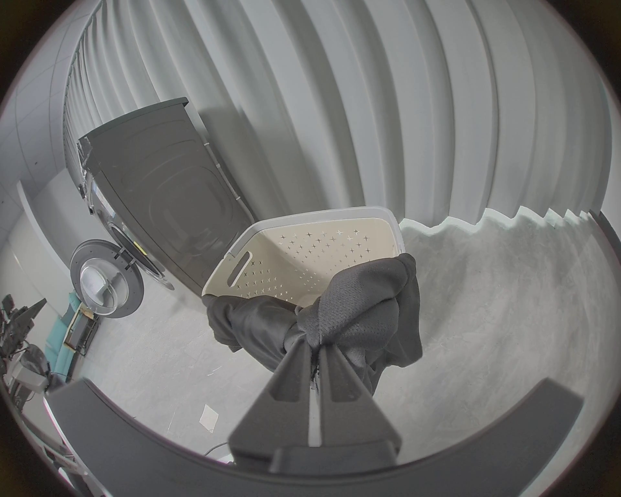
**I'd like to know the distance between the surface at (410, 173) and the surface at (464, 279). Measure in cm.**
45.7 centimeters

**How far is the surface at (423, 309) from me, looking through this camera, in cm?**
47.3 centimeters

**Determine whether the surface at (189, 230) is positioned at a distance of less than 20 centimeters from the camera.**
no

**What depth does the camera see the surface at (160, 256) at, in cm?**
38.8 centimeters

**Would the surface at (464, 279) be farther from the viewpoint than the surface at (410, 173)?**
no

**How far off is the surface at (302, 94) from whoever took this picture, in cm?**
46.1 centimeters

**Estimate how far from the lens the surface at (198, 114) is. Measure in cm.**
51.3 centimeters

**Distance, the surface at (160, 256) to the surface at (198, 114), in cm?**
61.0 centimeters

